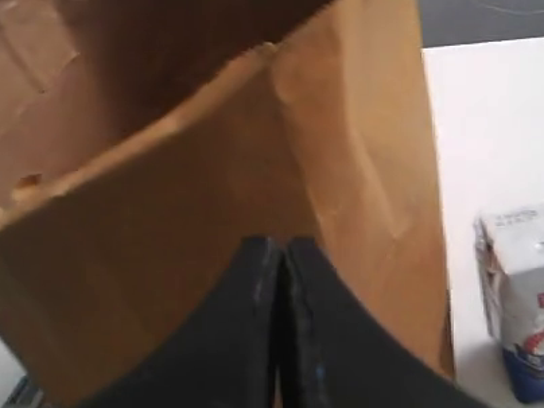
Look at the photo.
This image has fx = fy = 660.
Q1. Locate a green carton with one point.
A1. No green carton in view

Q2. Point to a small white-blue carton.
A2. (x=541, y=296)

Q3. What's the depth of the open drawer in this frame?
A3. Not in this picture

